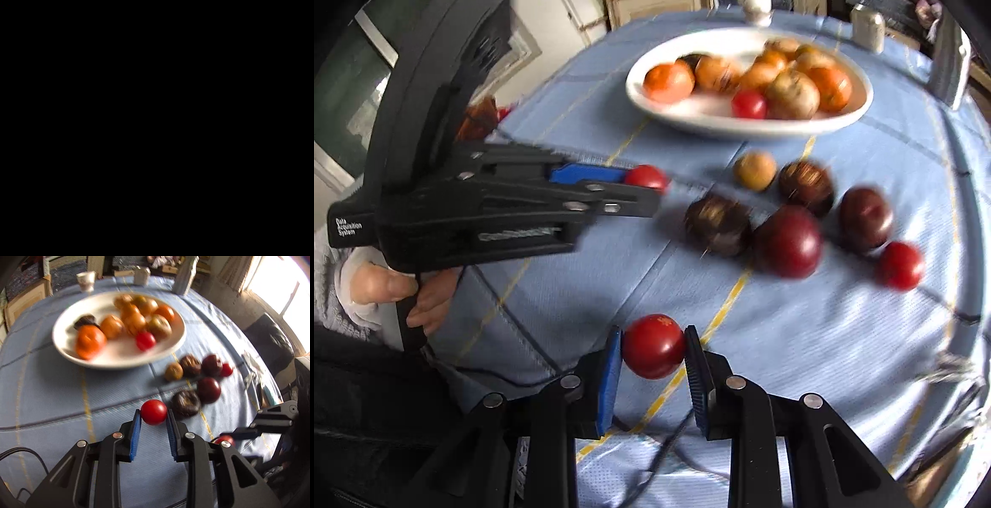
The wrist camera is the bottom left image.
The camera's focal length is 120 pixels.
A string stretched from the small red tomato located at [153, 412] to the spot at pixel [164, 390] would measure 0.068 m.
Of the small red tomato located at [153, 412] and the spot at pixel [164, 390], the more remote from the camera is the spot at pixel [164, 390].
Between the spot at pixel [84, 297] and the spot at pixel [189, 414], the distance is 0.455 m.
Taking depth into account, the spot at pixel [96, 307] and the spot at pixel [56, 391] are 0.219 m apart.
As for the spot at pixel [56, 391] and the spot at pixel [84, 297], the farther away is the spot at pixel [84, 297].
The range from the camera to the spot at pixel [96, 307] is 0.224 m.
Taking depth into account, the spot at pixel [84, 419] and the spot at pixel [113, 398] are 0.050 m apart.
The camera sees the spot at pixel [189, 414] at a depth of 0.141 m.
